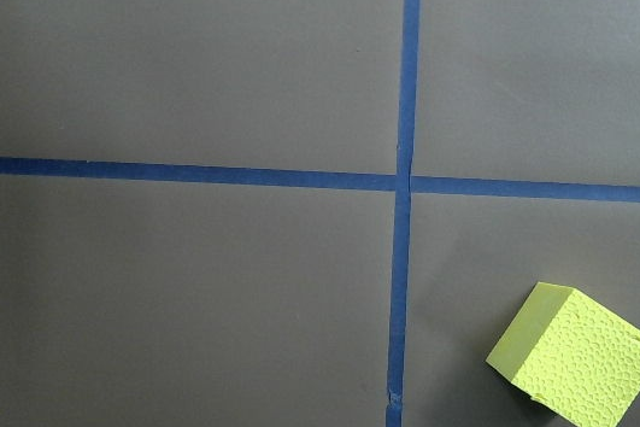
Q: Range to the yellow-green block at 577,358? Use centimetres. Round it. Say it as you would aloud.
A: twenty-nine centimetres
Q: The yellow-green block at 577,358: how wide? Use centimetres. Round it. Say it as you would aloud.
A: eight centimetres
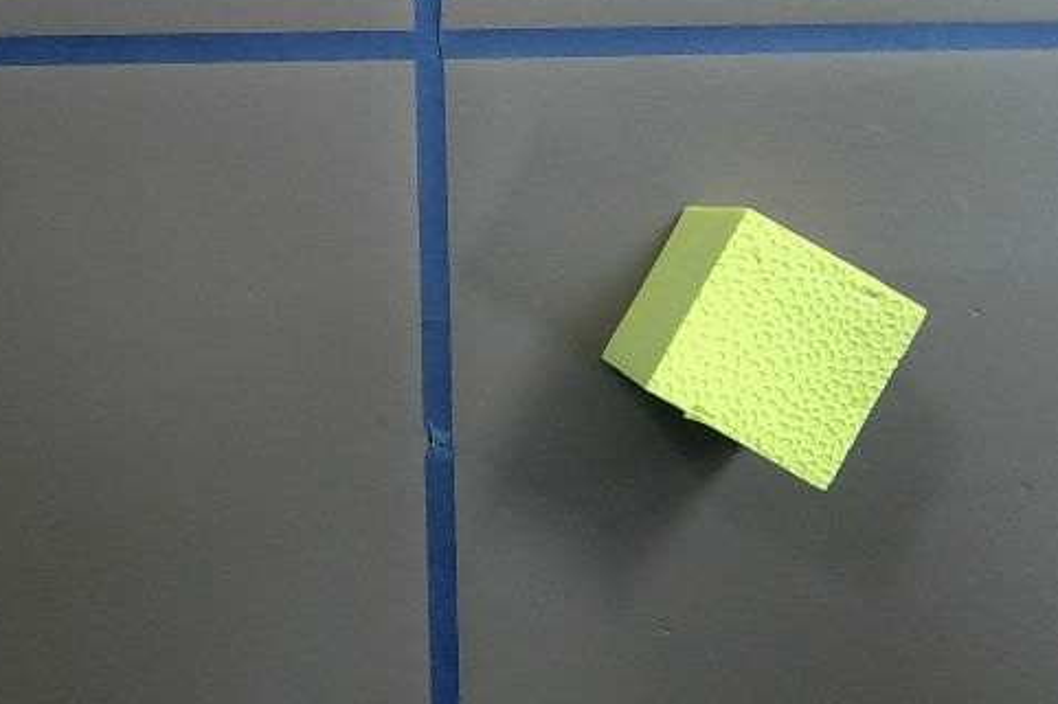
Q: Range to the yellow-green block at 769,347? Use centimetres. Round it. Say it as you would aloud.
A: twenty-nine centimetres
